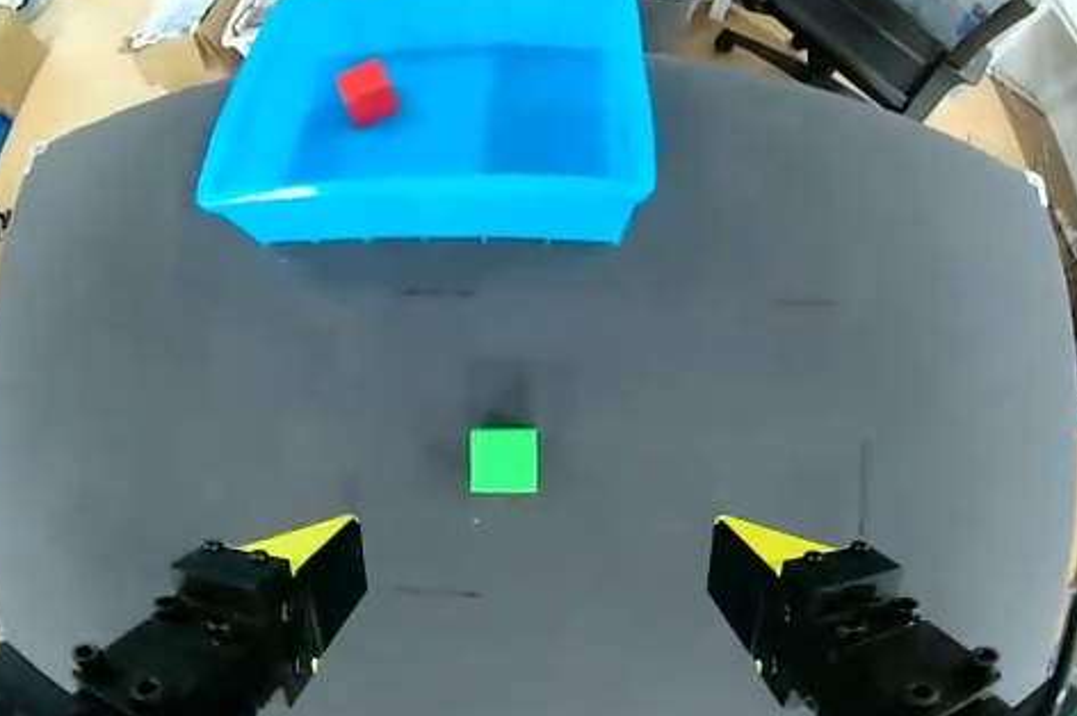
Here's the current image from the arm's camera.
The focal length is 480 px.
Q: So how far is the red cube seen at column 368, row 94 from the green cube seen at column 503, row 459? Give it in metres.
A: 0.22 m.
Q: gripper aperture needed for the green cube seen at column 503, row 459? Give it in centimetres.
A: 3 cm.
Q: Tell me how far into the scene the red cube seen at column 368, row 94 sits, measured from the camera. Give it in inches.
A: 9 in.
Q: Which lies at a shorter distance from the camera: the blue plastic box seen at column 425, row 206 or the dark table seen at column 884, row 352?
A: The blue plastic box.
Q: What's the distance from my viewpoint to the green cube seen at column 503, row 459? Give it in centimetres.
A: 21 cm.
